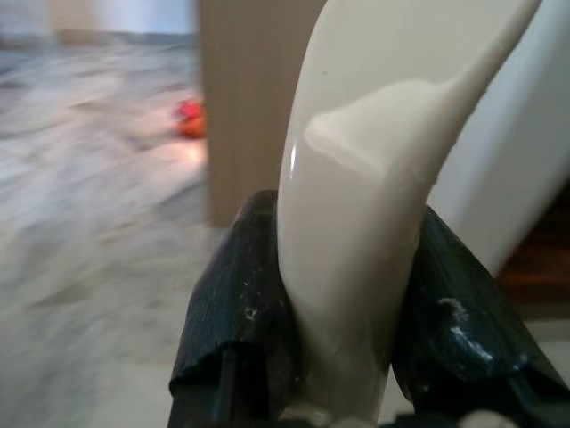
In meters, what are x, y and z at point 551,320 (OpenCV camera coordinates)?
(0.626, 0.257, 0.846)

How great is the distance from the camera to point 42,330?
2.855ft

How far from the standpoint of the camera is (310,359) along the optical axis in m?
0.07

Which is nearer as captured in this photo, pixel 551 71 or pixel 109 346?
pixel 551 71

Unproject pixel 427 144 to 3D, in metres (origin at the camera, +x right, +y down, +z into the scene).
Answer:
(0.032, -0.015, 0.081)

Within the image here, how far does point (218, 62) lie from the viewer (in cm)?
85.3

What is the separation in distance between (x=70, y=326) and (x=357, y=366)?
1.00m

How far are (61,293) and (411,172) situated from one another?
42.63 inches

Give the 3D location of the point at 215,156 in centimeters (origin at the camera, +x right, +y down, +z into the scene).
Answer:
(-19.1, -14.9, 100.1)

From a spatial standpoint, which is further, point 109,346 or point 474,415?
point 109,346

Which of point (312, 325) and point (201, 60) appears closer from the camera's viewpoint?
point (312, 325)

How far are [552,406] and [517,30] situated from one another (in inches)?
3.13

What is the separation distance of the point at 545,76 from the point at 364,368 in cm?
49.2

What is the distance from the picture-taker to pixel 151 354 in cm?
83.5

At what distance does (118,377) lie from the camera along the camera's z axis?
801 mm

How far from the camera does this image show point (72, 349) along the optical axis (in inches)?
33.08

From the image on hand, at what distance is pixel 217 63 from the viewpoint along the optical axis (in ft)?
2.80

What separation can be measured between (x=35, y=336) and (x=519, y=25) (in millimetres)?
1067

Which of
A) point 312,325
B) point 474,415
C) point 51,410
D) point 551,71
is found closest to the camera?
point 312,325

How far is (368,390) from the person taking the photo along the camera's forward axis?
0.07 meters

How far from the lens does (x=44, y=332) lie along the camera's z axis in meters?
0.87

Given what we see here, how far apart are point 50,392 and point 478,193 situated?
93.4 cm

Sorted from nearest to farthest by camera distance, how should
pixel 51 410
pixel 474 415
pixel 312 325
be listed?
pixel 312 325 → pixel 474 415 → pixel 51 410
